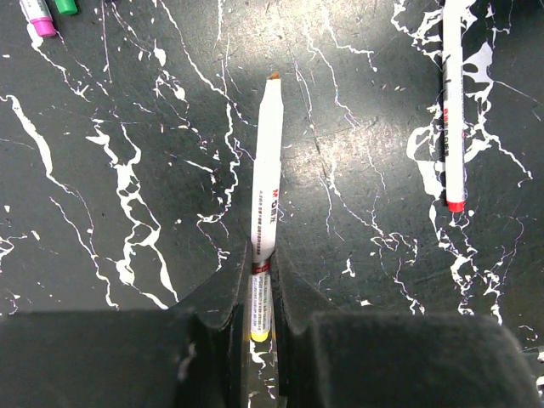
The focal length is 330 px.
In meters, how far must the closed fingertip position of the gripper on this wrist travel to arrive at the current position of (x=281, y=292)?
0.062

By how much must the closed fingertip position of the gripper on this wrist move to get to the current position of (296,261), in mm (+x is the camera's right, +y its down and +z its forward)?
(23, 20, 87)

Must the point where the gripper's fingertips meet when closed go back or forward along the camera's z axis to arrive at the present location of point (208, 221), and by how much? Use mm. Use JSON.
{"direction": "forward", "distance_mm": 74}

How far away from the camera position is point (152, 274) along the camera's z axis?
238 millimetres

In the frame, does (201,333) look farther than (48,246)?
No

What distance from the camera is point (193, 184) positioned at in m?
0.214

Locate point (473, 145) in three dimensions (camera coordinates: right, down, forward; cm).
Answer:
(13.1, -3.8, 20.9)

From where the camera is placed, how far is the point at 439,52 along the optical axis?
0.188m

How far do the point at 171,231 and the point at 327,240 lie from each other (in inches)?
4.21

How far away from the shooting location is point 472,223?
229 mm

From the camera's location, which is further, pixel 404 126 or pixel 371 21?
pixel 404 126

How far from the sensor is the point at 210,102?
0.640 ft

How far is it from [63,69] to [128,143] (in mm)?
52

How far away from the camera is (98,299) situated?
24.4cm

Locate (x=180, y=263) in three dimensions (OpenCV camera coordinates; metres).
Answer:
(-0.060, 0.040, 0.235)

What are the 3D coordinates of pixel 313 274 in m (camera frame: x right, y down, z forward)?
(0.034, 0.050, 0.242)

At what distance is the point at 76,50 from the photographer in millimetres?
182

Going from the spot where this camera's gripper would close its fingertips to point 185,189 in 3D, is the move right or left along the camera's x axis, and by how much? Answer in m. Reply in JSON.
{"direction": "left", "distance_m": 0.050}

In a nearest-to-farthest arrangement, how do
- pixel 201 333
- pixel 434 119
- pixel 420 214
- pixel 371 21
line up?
1. pixel 201 333
2. pixel 371 21
3. pixel 434 119
4. pixel 420 214

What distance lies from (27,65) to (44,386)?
215 mm

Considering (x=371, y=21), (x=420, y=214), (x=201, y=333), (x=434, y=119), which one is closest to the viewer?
(x=201, y=333)

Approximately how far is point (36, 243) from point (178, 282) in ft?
0.328

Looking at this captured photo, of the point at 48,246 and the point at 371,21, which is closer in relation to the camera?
the point at 371,21

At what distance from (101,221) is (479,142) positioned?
0.250 metres

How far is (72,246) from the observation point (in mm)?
228

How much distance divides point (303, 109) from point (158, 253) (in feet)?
0.448

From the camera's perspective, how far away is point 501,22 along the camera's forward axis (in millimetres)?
183
